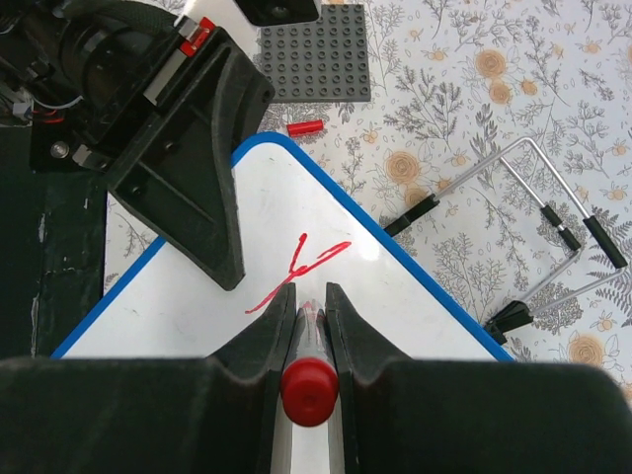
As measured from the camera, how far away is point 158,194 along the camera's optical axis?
0.678 ft

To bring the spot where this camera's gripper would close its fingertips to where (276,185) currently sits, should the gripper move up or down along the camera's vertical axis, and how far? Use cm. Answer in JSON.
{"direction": "up", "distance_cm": 4.9}

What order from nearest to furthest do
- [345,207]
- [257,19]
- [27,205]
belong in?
[345,207]
[257,19]
[27,205]

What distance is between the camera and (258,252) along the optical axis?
0.20 meters

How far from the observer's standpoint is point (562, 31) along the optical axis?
495mm

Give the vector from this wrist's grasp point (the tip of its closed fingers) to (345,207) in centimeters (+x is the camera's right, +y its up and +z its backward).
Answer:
(1.6, 3.6, -4.8)

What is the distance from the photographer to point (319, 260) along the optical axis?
0.652 feet

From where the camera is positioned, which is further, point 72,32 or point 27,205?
point 27,205

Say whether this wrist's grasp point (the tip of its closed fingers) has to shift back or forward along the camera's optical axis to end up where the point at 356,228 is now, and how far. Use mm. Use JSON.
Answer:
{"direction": "forward", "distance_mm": 46}

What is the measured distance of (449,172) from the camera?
0.45 m

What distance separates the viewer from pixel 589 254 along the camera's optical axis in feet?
1.45

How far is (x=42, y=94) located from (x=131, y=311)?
332 millimetres

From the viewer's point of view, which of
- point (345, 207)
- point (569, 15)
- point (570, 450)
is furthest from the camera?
point (569, 15)

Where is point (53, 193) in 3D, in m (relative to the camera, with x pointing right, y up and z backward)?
(-0.293, 0.054, -0.428)

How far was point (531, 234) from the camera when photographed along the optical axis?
1.457 ft

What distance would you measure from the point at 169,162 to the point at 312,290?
3.99 inches

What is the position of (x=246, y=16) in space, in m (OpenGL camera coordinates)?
(-0.040, 0.128, -0.219)

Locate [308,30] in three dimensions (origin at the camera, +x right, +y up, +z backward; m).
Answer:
(-0.009, 0.257, -0.469)

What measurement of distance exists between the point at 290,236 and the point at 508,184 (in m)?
0.35

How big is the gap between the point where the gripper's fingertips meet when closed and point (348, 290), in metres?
0.05

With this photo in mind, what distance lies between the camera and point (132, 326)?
0.718ft

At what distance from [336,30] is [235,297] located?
39.4 centimetres

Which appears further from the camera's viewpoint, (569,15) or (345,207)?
(569,15)

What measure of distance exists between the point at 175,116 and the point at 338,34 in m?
0.35

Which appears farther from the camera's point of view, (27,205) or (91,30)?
(27,205)

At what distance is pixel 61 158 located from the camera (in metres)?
0.43

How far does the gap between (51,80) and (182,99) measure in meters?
0.30
